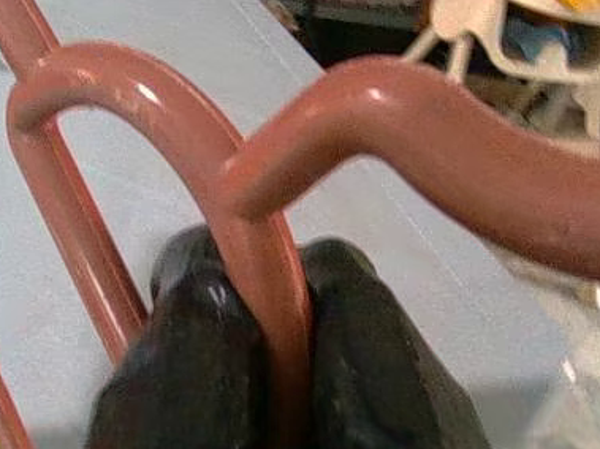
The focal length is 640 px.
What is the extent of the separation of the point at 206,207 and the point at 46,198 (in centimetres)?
3.7

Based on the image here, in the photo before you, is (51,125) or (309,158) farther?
(51,125)

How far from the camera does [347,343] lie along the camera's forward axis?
67 millimetres

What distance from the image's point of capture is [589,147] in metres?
1.498

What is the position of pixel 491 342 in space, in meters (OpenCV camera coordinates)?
(0.074, 0.046, 0.257)

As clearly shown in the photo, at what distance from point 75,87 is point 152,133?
0.014 m

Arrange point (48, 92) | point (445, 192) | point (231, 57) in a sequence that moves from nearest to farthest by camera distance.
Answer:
point (445, 192), point (48, 92), point (231, 57)

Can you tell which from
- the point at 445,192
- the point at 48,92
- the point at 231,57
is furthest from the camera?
the point at 231,57

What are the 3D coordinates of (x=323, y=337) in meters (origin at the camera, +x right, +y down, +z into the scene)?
(0.002, 0.012, 0.069)

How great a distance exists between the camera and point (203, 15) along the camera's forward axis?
55.1cm

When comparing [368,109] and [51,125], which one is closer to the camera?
[368,109]

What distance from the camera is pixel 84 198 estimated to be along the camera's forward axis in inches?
3.70

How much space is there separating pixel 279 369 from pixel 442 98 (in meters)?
0.032

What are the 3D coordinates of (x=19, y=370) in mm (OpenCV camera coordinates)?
(-87, 46, 190)

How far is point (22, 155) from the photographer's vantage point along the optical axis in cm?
9.2

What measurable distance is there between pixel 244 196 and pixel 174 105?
0.044 feet

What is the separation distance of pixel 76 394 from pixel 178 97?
0.146 metres

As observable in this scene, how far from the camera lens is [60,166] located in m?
0.092

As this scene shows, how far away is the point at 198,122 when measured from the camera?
0.068 metres

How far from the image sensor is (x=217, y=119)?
0.227 ft

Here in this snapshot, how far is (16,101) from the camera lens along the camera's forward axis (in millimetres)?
85

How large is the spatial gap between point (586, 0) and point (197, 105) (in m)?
1.254
